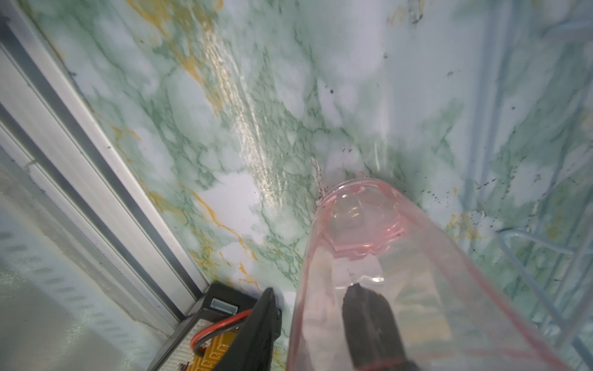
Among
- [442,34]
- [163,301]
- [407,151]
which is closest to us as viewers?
[442,34]

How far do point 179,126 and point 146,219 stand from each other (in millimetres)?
71

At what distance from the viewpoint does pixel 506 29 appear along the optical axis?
88mm

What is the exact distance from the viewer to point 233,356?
0.060 m

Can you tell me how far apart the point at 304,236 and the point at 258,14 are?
117mm

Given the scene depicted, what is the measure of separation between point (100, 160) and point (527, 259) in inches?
11.46

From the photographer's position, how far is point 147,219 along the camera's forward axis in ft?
0.444

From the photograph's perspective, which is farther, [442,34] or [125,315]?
[125,315]

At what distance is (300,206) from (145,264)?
0.421 feet

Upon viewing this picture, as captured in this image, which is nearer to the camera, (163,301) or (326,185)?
(326,185)

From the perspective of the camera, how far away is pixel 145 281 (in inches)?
6.44

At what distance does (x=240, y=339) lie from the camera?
0.065 meters

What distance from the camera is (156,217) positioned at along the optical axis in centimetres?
13.5

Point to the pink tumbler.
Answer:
(385,273)

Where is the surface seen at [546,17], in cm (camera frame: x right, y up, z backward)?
(9.7, 6.4, -8.6)

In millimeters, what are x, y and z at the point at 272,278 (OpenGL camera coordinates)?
(-33, -73, -163)

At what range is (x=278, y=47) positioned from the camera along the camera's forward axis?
91 mm

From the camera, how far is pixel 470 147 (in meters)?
0.114
